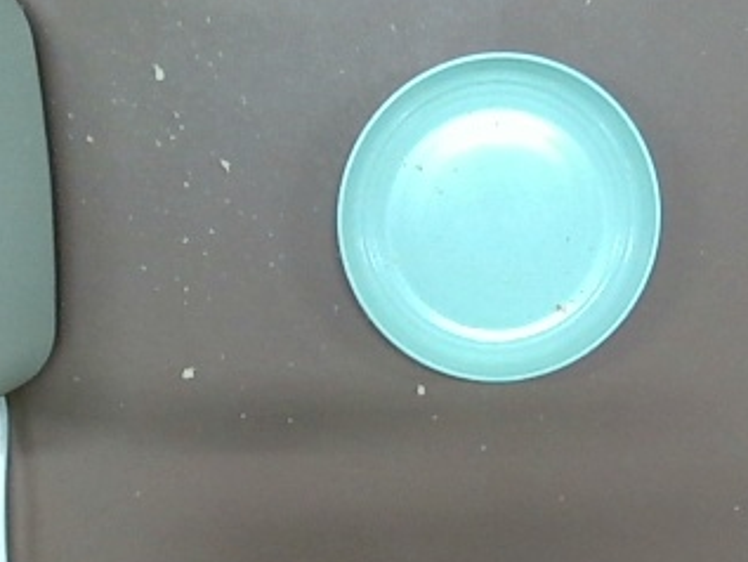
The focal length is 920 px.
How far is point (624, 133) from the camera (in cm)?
55.4
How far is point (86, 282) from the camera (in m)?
0.576
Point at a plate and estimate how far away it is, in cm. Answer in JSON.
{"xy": [501, 187], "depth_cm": 57.2}
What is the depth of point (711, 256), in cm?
59.5
